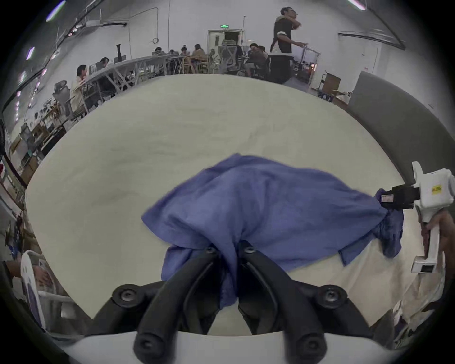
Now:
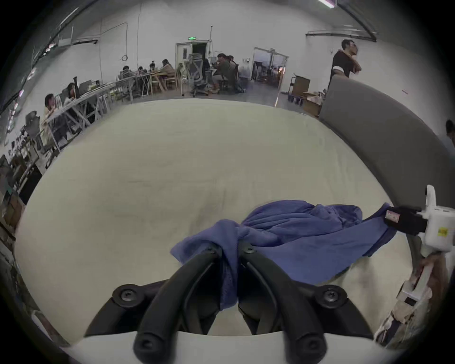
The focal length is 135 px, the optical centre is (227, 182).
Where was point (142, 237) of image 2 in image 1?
[203, 139]
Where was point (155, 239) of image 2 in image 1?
[217, 141]
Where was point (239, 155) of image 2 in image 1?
[282, 111]
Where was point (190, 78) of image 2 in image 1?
[223, 63]
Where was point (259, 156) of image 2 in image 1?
[297, 115]
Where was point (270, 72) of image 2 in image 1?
[301, 67]
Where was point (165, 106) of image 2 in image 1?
[207, 77]
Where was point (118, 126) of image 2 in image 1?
[164, 86]
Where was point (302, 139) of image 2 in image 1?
[331, 117]
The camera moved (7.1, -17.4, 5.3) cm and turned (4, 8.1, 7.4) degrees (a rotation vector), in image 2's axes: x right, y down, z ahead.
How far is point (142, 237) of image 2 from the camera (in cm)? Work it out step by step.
Match in image 1: (203, 139)
Lens distortion: too large to triangulate
Estimated depth ≈ 22.2 cm
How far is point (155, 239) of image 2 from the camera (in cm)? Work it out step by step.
Match in image 1: (217, 141)
Lens distortion: too large to triangulate
Estimated depth ≈ 22.5 cm
